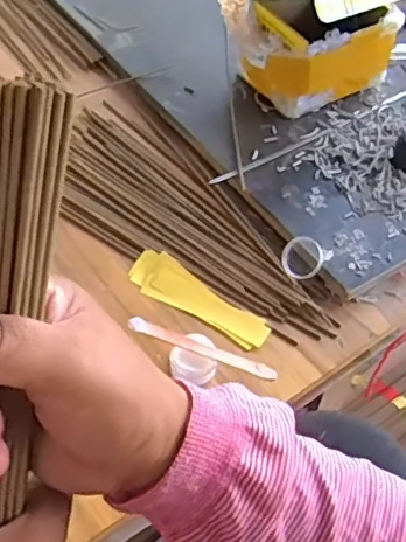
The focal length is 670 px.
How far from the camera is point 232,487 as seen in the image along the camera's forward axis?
10.51 inches

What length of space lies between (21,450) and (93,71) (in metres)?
0.58

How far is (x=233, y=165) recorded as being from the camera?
66.4cm

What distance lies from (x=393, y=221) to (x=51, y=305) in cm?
44.6

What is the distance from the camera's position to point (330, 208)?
63.4 centimetres

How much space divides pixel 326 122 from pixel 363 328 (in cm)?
25.3

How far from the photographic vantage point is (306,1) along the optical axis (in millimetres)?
638

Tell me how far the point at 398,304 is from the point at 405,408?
1.279ft

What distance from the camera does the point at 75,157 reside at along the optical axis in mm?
672

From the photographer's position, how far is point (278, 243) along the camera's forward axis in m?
0.62

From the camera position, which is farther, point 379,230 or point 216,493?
point 379,230

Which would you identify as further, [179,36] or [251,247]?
[179,36]

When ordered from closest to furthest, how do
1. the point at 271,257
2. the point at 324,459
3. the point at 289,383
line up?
the point at 324,459 < the point at 289,383 < the point at 271,257

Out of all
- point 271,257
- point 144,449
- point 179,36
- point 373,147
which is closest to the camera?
point 144,449

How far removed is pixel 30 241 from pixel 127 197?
1.391ft

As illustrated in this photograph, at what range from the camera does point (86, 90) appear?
75.5cm

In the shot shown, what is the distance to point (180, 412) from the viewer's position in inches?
10.44

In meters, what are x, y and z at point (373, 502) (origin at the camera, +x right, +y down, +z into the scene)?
(0.077, 0.103, 0.296)

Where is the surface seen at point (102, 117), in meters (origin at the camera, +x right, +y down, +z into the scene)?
(-0.108, -0.165, 0.721)

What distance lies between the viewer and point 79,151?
0.68 m

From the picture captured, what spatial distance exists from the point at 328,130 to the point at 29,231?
1.746 ft

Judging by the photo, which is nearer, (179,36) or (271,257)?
(271,257)

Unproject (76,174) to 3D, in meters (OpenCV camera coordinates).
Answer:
(-0.123, -0.094, 0.657)
